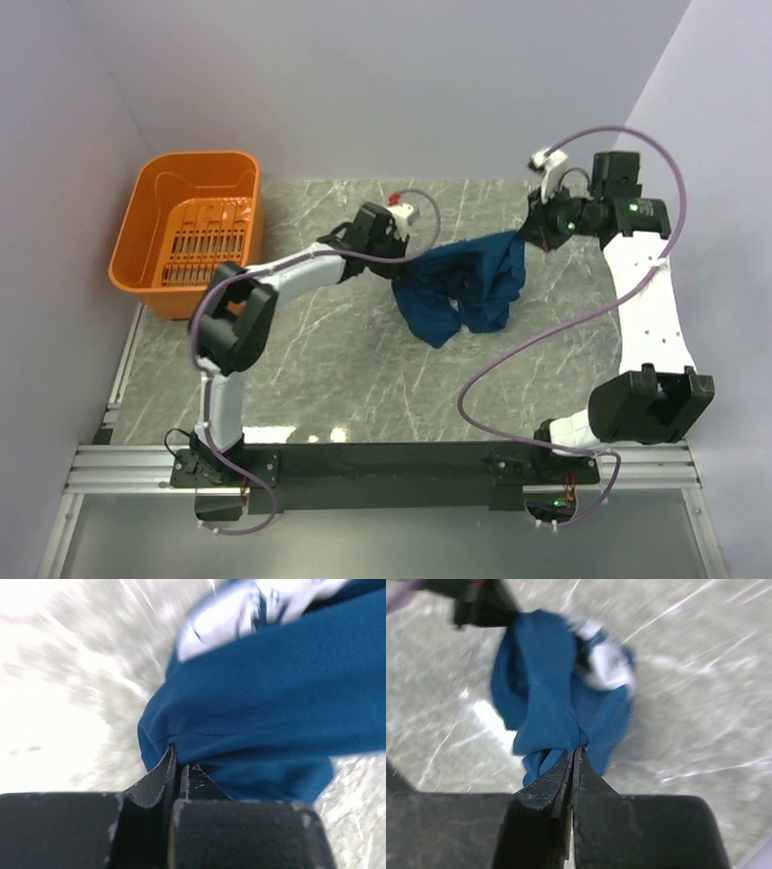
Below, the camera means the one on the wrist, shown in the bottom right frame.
Q1. what depth is the surface at x=427, y=643 at
(Unit: metres) A rough figure will do. Leave out the unit.
A1. 0.44

Q2. Tell me the distance from the viewpoint to the surface at x=439, y=755. (Unit: metres) A rough figure will do. Leave out the unit.
A2. 0.43

Q3. Say the depth of the surface at x=418, y=701. (Unit: metres) A rough figure will do. Leave out the unit.
A3. 0.44

Q4. Guess how far the surface at x=626, y=755 is from the lens. (Unit: metres) A rough figure will do. Leave out the unit.
A4. 0.40

